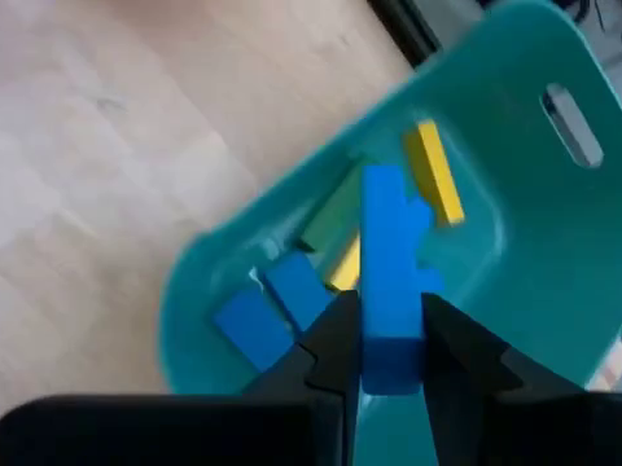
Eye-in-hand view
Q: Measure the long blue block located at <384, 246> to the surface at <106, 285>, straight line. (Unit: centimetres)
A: 19.9
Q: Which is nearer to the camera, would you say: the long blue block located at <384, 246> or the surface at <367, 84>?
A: long blue block located at <384, 246>
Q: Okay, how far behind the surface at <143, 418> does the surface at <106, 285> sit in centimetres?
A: 21.4
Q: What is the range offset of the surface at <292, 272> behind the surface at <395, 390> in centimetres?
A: 18.4
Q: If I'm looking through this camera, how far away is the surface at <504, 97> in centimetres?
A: 27.9
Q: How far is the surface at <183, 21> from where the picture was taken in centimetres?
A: 27.6
